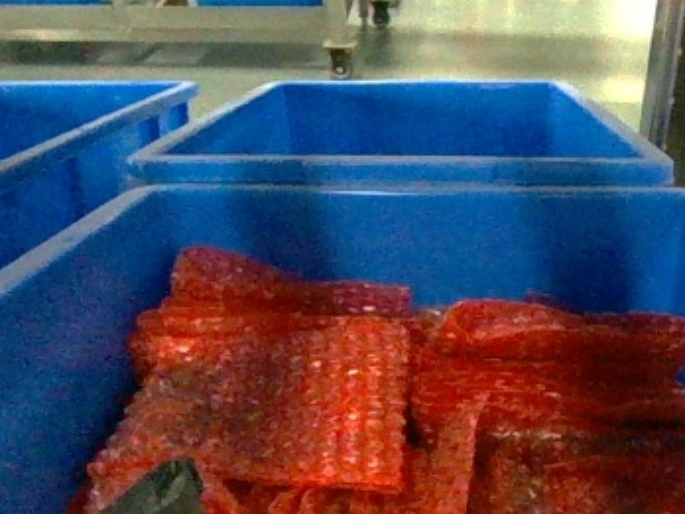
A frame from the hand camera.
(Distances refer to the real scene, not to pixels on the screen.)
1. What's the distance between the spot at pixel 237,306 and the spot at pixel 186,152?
19.2 cm
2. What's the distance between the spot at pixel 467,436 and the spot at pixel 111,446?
16.2 cm
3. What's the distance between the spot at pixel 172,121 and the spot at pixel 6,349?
58.3 cm
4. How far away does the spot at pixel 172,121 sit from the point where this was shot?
88.5 cm
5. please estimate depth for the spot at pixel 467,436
33.6 cm
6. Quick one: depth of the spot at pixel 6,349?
33.3 cm
